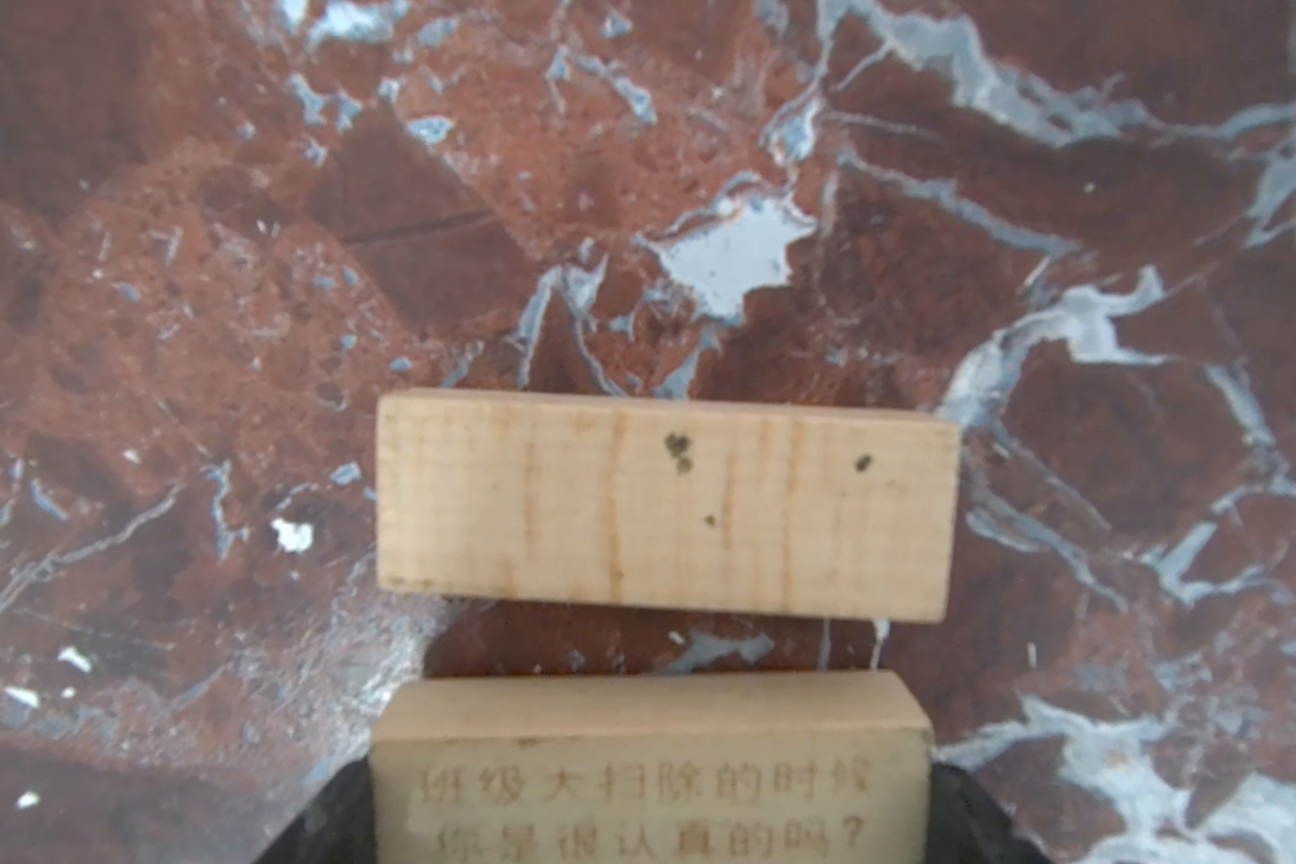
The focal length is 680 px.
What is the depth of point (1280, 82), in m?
0.093
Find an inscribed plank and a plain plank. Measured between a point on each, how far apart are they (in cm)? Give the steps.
Inscribed plank: pixel (642, 708), depth ≈ 9.4 cm
Plain plank: pixel (664, 506), depth ≈ 8.8 cm
Gap across the image ≈ 2.7 cm
Depth gap = 9.4 − 8.8 = 0.6 cm
Straight-line distance = √(gap across the image² + depth gap²) = √(2.7² + 0.6²) = 2.8 cm
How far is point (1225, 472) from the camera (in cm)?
9.9
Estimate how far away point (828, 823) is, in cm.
9.2
